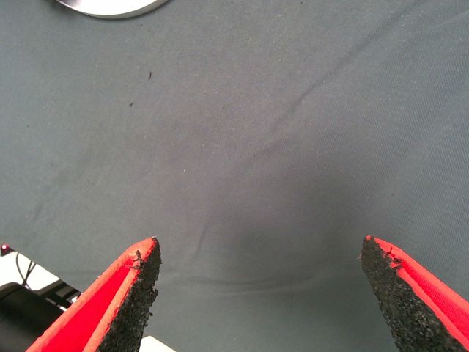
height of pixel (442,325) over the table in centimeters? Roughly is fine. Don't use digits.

twelve centimetres

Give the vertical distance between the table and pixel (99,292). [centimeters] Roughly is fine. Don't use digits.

thirteen centimetres

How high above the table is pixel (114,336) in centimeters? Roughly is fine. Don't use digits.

thirteen centimetres

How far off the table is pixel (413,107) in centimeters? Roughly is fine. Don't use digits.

zero centimetres

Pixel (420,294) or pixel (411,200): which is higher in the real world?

pixel (420,294)

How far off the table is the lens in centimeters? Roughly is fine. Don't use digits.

eighteen centimetres

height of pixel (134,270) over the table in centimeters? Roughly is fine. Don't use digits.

twelve centimetres

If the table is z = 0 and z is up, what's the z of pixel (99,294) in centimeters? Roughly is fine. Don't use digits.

thirteen centimetres

